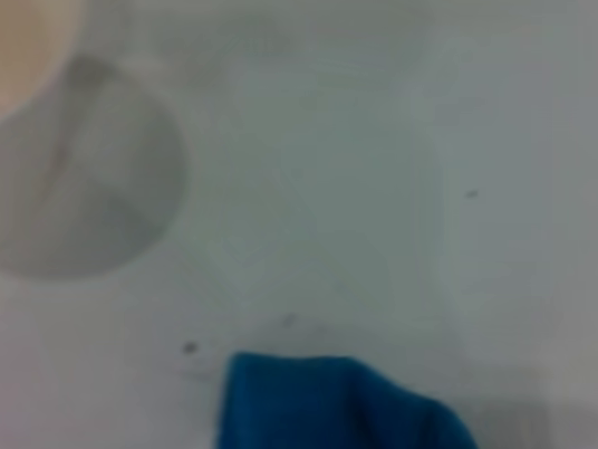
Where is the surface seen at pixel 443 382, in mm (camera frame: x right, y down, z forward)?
(48, 53, 225)

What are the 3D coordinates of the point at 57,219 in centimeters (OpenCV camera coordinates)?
(-7.4, -0.2, 21.1)

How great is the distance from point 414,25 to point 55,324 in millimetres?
180

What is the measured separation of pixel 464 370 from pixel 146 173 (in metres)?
0.12

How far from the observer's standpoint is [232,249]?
22.2 cm

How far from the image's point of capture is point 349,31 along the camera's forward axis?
26.8 cm

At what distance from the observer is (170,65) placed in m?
0.24

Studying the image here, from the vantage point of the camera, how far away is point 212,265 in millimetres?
219

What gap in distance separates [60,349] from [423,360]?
11.4 cm

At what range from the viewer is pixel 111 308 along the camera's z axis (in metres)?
0.21

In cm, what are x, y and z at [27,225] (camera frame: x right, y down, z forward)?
(-8.1, 0.0, 20.8)

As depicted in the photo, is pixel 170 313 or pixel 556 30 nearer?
pixel 170 313

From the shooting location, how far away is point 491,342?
236mm

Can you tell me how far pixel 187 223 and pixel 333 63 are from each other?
88 mm

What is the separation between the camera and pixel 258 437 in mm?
196

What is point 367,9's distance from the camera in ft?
0.90

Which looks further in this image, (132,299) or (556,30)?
(556,30)

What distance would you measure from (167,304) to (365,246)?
71 mm

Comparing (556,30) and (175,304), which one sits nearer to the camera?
(175,304)

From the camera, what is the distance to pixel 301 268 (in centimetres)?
22.6

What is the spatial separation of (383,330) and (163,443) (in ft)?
0.26
